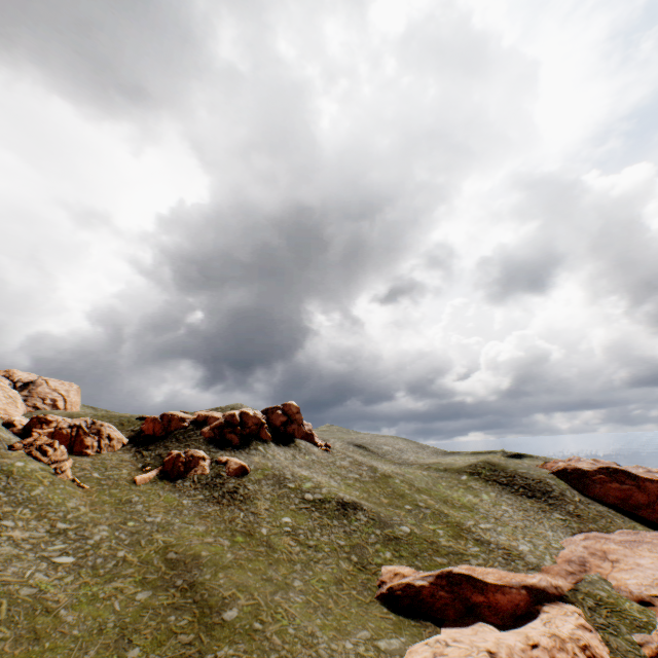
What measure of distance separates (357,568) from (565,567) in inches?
900

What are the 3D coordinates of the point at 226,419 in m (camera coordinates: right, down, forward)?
(-17.61, 15.66, 56.62)

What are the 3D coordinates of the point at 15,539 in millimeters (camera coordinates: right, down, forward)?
(-26436, 17754, 27781)

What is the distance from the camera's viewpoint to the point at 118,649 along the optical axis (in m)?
21.0

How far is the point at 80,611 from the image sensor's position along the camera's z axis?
23188 millimetres

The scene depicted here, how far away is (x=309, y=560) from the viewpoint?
3284 cm

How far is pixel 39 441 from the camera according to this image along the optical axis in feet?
136

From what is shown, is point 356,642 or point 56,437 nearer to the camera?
point 356,642

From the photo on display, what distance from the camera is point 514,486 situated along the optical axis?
187 ft

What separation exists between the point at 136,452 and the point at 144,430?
7115 mm

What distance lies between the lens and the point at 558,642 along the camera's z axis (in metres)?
23.7

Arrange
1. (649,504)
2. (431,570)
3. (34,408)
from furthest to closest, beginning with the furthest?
(34,408) → (649,504) → (431,570)

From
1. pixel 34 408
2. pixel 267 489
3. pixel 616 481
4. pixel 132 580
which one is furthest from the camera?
pixel 34 408

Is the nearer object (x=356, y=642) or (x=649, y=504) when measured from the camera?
(x=356, y=642)

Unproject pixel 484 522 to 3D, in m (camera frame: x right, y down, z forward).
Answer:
(21.11, 26.27, 44.59)

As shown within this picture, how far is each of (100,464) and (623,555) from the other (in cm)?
6632

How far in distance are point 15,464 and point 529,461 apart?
92.7m

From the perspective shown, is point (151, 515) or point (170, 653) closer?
point (170, 653)

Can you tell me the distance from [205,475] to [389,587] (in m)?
27.2

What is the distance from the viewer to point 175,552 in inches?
1201

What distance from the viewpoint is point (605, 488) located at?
2288 inches

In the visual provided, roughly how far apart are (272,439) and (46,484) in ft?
101

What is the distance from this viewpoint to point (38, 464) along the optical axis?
38344mm
